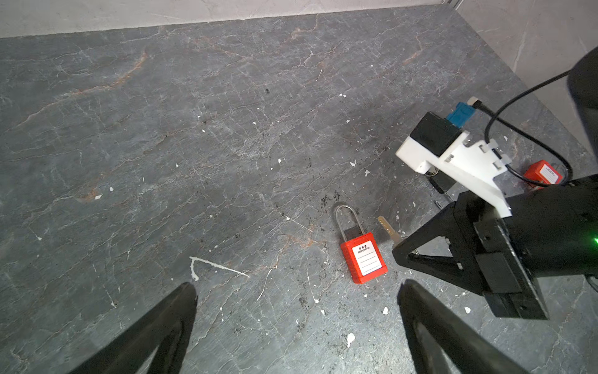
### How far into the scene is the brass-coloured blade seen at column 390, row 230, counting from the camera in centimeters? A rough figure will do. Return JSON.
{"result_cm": 28}

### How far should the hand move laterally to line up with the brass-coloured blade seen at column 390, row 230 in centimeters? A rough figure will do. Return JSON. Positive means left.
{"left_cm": -13}

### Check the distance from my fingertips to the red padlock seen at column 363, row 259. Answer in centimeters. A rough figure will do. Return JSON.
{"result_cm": 17}

